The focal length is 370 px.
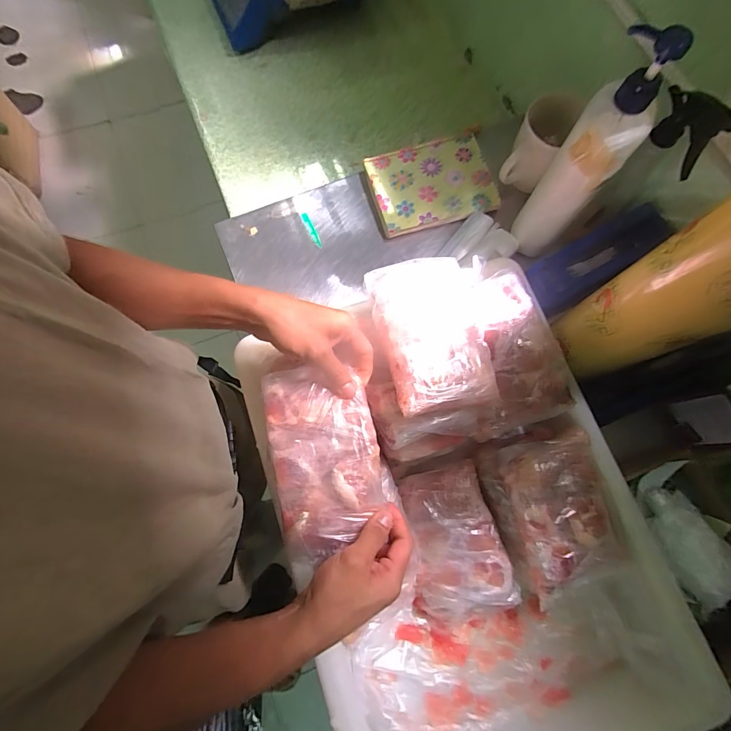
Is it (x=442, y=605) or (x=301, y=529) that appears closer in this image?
(x=301, y=529)

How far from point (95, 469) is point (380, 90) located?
83.0cm

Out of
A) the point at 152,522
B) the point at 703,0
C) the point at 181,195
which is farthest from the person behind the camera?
the point at 181,195

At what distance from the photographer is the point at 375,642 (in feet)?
1.504

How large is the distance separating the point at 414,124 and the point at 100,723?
0.930 metres

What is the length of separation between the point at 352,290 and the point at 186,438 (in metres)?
0.353

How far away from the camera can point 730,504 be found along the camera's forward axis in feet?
1.525

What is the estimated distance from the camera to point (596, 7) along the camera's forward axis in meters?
0.641

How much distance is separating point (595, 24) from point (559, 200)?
1.491 ft

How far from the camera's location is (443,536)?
1.519 ft

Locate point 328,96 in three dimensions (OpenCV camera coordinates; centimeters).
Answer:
(-7.6, -54.8, 75.2)

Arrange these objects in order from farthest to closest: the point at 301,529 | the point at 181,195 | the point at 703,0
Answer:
the point at 181,195 → the point at 703,0 → the point at 301,529

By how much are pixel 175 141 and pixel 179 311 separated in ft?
5.887

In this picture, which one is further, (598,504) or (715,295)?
(598,504)

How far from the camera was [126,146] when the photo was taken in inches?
66.87

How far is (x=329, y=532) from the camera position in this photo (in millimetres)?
375

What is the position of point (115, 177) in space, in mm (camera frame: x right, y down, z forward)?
(-1140, -860, 1685)

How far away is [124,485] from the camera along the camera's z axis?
10.33 inches

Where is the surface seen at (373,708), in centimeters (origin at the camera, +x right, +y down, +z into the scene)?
(0.9, 38.0, 40.9)

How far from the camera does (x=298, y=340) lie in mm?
365

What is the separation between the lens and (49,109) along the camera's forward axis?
1.712m

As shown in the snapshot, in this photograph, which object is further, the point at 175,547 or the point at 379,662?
the point at 379,662

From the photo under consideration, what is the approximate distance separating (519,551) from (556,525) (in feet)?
0.226
